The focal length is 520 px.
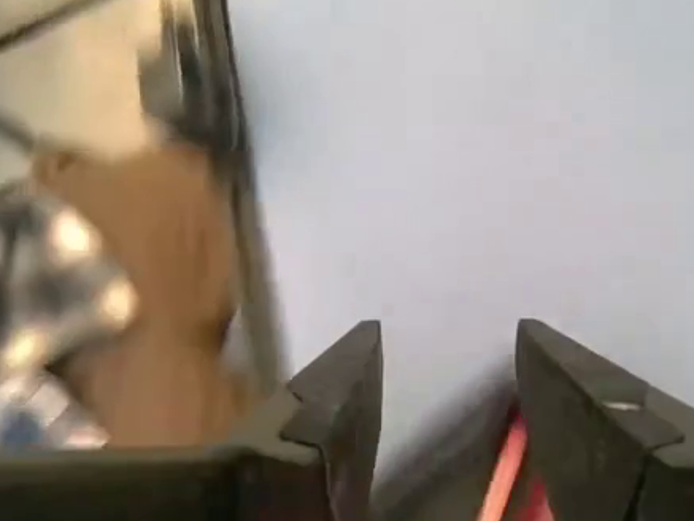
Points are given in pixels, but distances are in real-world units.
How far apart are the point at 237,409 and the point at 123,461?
0.243 meters

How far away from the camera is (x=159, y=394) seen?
28.6cm

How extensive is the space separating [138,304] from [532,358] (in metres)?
0.259

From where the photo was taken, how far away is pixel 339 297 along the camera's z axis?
264 mm

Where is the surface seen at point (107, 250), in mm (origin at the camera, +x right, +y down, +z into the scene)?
(-138, -6, 318)

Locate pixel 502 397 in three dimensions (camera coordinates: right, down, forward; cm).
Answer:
(6.7, 5.9, 21.6)

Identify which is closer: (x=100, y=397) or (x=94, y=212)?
(x=100, y=397)

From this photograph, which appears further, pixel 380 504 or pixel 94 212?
pixel 94 212

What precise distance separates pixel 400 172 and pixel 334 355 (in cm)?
19.4

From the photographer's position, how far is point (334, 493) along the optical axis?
0.200ft

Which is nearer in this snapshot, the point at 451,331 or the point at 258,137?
the point at 451,331

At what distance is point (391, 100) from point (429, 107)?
0.022 m

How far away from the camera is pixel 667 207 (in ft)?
0.691

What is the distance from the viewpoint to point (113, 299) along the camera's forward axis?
1.012 ft

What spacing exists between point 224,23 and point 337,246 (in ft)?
0.586

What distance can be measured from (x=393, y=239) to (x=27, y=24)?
0.363 meters

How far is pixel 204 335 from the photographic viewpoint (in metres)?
0.288

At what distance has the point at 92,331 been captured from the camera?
31.0 cm

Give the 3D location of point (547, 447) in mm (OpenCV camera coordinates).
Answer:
(36, 33, 89)

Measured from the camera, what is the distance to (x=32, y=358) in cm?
31.3

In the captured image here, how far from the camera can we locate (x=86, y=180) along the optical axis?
337 mm

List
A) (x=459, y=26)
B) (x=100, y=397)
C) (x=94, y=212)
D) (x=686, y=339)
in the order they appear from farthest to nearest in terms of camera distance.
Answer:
(x=94, y=212) → (x=100, y=397) → (x=459, y=26) → (x=686, y=339)

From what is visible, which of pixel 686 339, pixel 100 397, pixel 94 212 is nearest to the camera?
pixel 686 339
